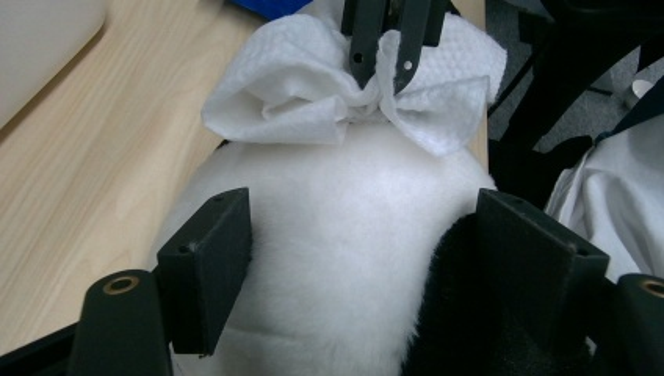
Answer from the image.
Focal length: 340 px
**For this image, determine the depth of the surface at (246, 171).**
111 mm

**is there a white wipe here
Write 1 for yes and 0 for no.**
1

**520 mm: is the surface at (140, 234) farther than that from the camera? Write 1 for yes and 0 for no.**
0

